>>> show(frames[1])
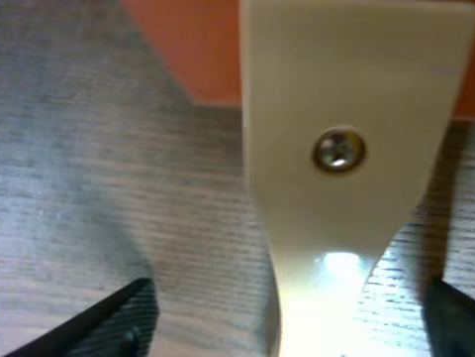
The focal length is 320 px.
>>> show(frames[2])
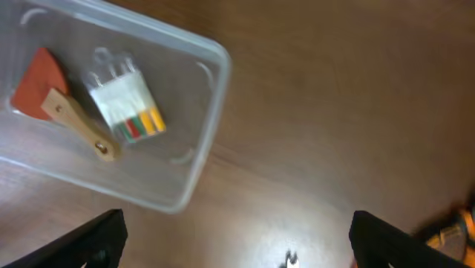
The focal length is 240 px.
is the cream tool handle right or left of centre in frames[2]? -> left
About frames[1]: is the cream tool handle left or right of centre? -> right
